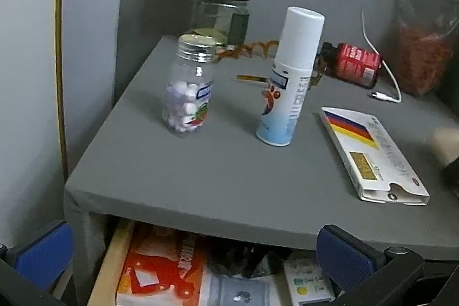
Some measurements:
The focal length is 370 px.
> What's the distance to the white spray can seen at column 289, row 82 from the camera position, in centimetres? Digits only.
32.1
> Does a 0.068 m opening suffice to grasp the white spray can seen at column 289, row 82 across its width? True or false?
True
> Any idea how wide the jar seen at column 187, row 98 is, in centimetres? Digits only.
3.8
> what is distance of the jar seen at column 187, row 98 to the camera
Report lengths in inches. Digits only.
12.8
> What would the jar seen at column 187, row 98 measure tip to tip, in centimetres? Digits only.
9.0
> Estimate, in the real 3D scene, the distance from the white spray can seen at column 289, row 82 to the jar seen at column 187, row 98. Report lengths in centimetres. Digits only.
9.1
